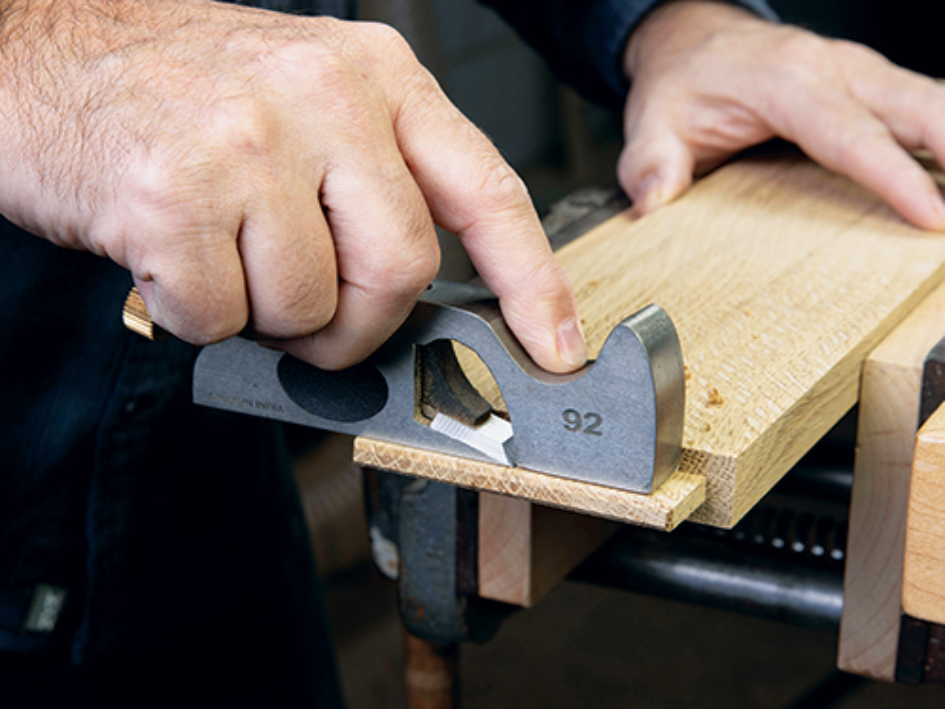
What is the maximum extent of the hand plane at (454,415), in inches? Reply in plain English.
From one end to the other, the hand plane at (454,415) is roughly 5.2 in.
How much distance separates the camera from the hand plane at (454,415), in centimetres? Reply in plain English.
The range from the camera to the hand plane at (454,415) is 41.9 cm.
